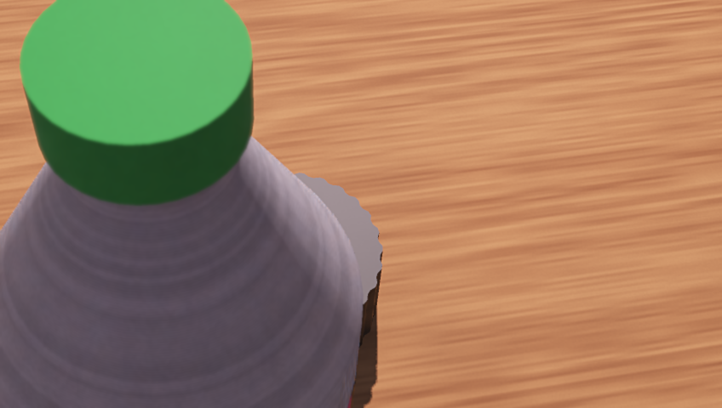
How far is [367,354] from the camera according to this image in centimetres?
35.8

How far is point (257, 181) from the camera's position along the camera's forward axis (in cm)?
17.7

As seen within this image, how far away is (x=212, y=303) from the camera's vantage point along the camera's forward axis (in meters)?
0.17

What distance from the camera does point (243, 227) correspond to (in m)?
0.17

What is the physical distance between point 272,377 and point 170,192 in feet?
0.14

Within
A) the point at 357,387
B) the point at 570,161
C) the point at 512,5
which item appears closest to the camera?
the point at 357,387

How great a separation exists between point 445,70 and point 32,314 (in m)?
0.27

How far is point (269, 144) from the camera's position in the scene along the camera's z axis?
0.40 m

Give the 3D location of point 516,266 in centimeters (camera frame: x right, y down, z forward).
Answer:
(4.9, 2.0, 37.9)

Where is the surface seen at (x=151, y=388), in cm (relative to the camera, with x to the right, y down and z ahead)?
(-3.1, 2.7, 17.8)

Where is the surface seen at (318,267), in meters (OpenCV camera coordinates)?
(-0.007, 0.010, 0.192)

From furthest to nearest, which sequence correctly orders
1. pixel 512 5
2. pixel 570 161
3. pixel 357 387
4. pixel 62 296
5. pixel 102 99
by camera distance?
pixel 512 5 > pixel 570 161 > pixel 357 387 > pixel 62 296 > pixel 102 99

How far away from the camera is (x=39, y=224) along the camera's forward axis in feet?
0.58

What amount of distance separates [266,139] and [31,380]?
0.738 feet

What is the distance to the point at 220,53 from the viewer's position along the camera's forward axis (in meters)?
0.16

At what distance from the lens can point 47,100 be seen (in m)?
0.15

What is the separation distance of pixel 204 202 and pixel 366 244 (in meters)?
0.18

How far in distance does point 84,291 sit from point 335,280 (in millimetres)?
43

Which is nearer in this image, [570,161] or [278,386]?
[278,386]

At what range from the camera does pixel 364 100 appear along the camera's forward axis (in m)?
0.42

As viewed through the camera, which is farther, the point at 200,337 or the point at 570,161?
the point at 570,161

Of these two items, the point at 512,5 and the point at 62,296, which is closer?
the point at 62,296

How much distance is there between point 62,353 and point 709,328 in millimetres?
245
